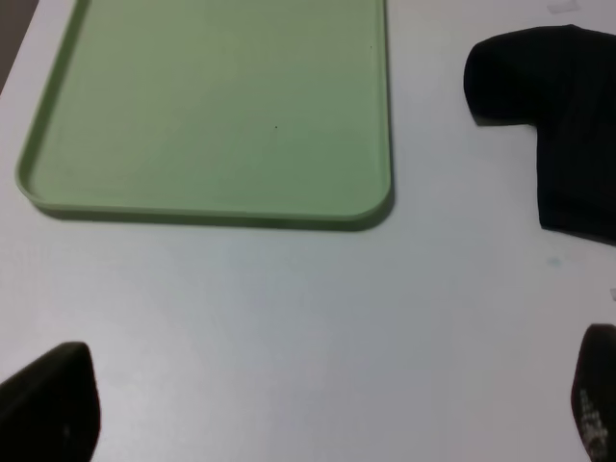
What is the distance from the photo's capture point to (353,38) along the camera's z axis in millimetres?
511

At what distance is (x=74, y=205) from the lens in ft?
1.335

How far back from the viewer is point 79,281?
0.389 metres

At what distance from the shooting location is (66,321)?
1.226ft

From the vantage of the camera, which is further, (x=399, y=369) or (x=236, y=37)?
(x=236, y=37)

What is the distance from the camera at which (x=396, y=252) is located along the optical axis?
0.404 meters

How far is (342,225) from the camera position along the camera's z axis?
1.359 ft

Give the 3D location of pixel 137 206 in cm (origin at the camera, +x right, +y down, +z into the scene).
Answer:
(-11.8, -1.5, 40.9)

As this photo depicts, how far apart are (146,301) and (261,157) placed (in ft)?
0.448

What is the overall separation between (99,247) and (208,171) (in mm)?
94

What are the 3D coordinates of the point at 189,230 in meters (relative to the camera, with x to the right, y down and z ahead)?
(-0.083, 0.002, 0.410)

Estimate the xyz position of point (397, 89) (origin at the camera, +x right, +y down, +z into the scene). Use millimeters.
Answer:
(74, -113, 483)

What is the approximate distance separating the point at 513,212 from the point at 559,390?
0.128 m

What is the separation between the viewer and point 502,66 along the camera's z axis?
445 mm

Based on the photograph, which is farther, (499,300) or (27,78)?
(27,78)

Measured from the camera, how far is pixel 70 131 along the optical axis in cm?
45.0

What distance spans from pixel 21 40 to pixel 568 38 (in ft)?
1.462

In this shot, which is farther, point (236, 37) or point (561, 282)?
point (236, 37)

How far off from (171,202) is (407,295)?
17.8cm

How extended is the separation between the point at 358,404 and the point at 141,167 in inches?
9.05

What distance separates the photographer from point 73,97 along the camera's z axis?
46.8cm
